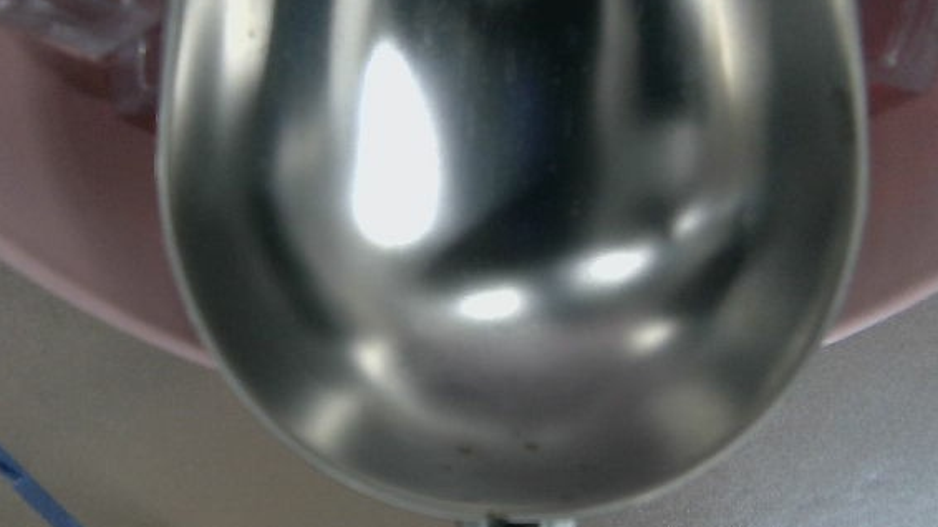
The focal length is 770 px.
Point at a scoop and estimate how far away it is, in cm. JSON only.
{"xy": [512, 149], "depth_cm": 11.2}
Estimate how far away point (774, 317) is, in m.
0.112
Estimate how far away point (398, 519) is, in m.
0.288
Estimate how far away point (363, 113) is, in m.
0.112
